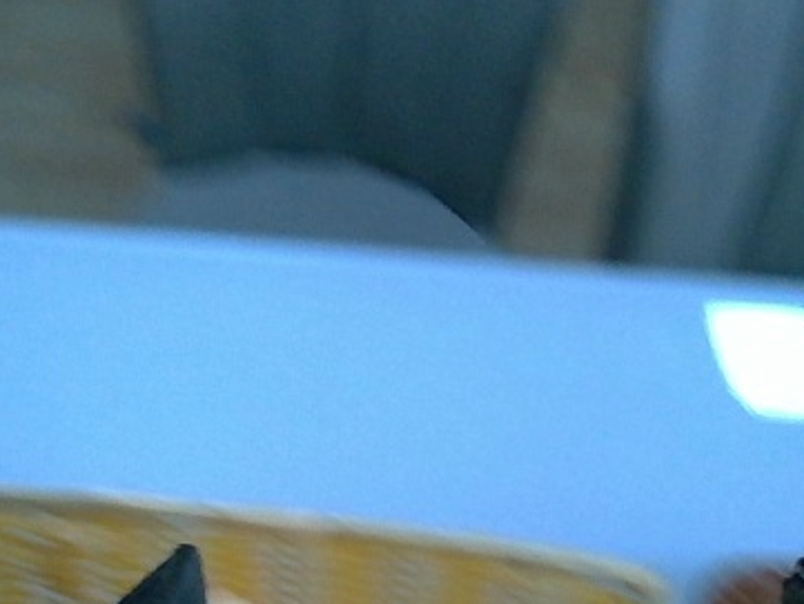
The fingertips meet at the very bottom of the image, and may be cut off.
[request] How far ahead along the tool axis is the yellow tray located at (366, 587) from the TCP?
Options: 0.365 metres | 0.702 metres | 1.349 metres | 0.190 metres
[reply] 0.190 metres
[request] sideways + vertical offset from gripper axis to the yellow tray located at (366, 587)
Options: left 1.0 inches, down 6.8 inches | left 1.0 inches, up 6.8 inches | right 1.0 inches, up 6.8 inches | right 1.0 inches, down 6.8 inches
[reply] left 1.0 inches, down 6.8 inches
